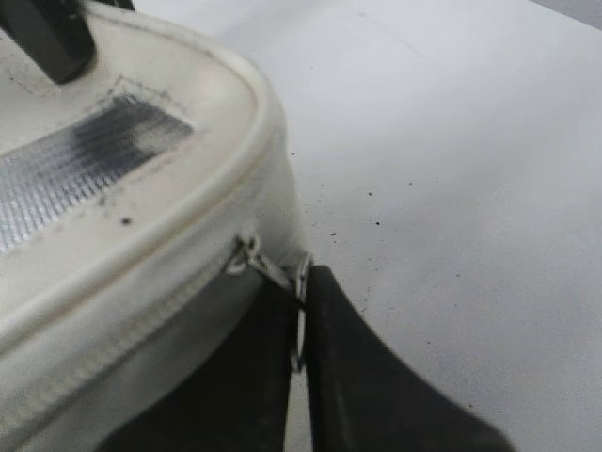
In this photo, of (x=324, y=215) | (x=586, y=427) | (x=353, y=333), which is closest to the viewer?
(x=353, y=333)

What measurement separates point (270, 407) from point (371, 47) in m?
0.269

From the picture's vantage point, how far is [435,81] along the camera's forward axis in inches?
10.65

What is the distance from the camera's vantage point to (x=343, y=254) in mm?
220

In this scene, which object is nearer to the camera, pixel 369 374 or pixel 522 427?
pixel 369 374

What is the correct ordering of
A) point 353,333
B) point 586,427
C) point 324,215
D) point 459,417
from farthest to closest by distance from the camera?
1. point 324,215
2. point 586,427
3. point 353,333
4. point 459,417

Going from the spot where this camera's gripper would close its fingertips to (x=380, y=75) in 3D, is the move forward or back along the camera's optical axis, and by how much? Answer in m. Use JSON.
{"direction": "forward", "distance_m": 0.159}

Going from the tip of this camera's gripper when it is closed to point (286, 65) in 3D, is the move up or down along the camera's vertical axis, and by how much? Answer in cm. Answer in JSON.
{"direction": "up", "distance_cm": 11.8}

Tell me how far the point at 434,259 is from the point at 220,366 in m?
0.153

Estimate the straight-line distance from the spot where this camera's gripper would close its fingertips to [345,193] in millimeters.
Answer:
125

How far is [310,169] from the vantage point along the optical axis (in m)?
0.251

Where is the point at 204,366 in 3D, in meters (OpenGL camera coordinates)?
(-0.016, -0.026, -0.076)

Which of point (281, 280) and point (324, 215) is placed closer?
point (281, 280)

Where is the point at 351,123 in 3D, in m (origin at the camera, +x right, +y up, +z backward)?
(0.028, 0.049, -0.265)

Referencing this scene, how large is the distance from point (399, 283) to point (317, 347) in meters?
0.130

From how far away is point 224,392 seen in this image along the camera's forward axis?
6.9 centimetres

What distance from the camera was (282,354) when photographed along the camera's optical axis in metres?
0.088

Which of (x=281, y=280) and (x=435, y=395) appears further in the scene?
(x=281, y=280)

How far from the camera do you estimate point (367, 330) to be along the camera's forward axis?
8.8 centimetres

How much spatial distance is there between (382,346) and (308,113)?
209 mm

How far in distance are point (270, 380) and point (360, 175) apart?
182 mm

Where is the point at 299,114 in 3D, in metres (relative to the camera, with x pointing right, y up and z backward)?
(-0.002, 0.056, -0.275)

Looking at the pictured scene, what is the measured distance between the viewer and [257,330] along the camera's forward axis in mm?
87

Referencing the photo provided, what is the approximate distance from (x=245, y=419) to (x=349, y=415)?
0.045 feet

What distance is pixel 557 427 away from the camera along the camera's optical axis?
167mm

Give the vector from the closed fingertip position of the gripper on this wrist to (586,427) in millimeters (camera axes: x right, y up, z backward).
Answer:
(103, -53, -45)

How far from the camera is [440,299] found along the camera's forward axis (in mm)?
200
